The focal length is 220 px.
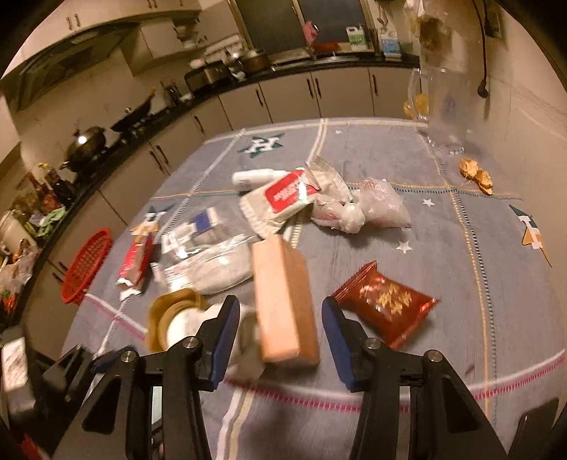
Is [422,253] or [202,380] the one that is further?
[422,253]

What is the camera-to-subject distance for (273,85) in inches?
46.55

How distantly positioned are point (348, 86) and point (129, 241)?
1406 millimetres

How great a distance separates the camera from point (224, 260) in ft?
0.694

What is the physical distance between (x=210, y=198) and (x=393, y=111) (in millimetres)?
1365

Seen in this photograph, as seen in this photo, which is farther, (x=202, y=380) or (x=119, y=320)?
(x=119, y=320)

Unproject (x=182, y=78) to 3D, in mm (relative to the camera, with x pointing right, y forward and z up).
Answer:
(-937, 1482, 1613)

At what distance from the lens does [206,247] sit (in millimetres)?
233

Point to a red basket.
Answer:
[86,265]

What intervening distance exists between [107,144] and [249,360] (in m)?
1.653

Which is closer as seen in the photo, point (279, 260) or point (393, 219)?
point (279, 260)

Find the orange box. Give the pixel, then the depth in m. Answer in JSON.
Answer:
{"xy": [283, 301], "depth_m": 0.140}

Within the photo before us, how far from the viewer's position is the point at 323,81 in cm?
106.9

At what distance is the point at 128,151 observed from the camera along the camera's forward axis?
808 millimetres

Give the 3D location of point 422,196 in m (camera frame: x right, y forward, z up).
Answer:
(0.179, 0.223, 0.059)

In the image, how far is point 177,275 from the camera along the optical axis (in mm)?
209

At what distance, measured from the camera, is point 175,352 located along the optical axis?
2.68 inches

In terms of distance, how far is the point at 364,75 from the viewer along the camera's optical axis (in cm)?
94.8

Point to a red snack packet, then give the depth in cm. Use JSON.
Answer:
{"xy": [384, 303], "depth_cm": 13.4}

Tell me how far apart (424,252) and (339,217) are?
9.5cm
